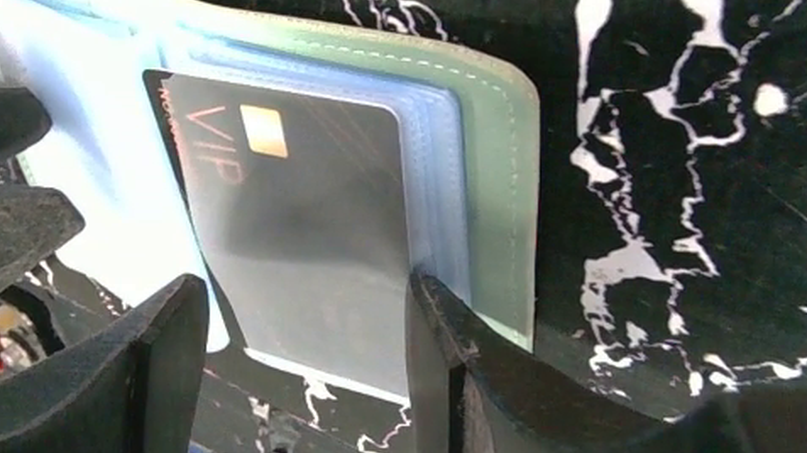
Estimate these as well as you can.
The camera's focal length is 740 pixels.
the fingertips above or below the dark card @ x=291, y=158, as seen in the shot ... below
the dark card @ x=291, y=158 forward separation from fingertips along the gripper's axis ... 2 centimetres
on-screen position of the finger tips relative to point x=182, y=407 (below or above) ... above
